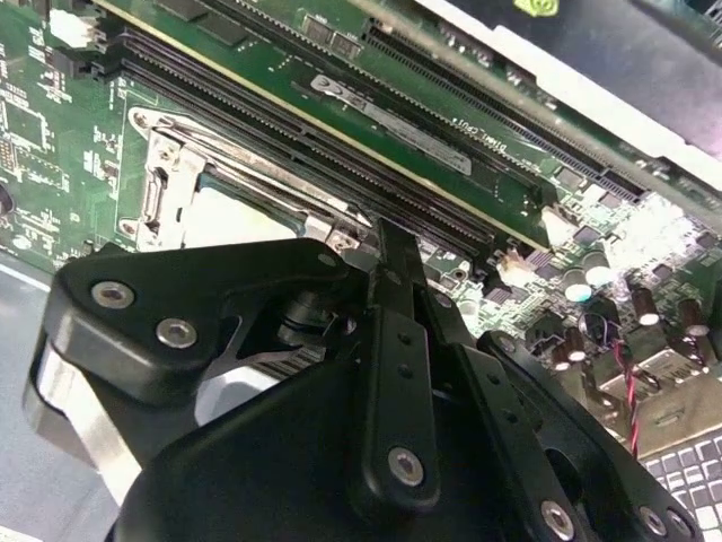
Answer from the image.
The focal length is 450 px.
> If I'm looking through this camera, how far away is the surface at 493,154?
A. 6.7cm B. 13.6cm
B
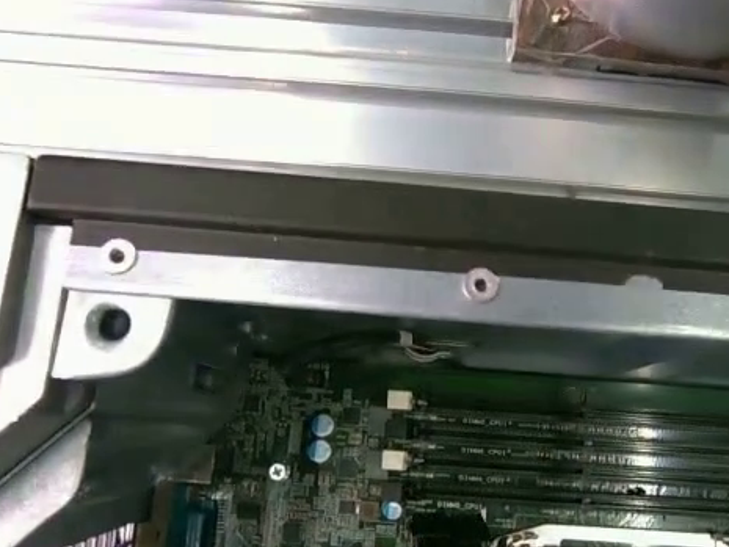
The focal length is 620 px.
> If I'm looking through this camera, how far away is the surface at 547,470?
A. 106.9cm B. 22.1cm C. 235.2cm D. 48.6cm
B
